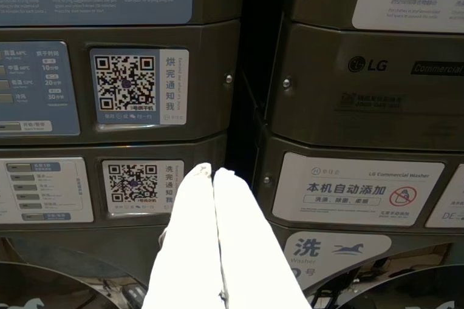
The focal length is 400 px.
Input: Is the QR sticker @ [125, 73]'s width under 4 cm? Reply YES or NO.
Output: NO
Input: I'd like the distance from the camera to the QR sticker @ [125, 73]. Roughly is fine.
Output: The distance between the lens and the QR sticker @ [125, 73] is 41 cm.
